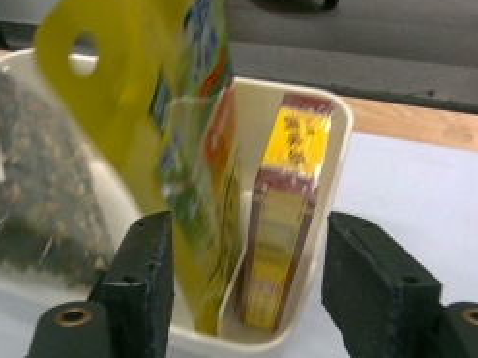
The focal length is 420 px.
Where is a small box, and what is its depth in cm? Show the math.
Location: (287, 180)
Edges: (252, 205), (311, 217)
Apparent span = √((311 − 252)² + (217 − 205)²) = 60 px
True span ≈ 2.3 cm
Distance = focal length × true span ÷ apparent span = 420 × 2.3 ÷ 60 = 16.1 cm
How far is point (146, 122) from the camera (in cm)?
12.3
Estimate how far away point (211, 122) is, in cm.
16.7
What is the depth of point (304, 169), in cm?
15.8
